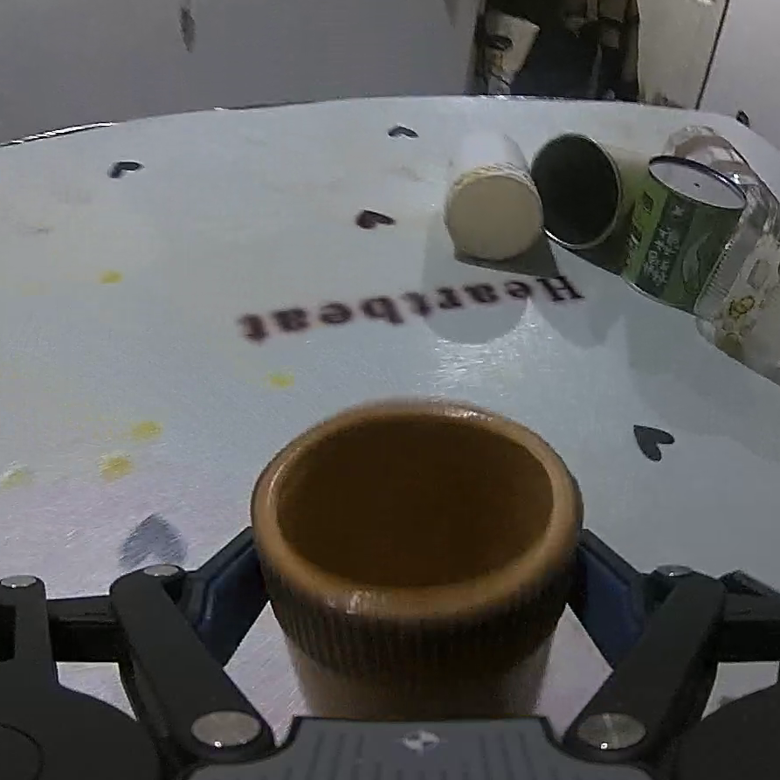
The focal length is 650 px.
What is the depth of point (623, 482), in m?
0.305
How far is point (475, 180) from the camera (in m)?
0.390
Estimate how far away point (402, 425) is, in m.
0.136
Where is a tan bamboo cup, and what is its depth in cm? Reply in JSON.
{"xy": [417, 533], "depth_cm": 14.5}
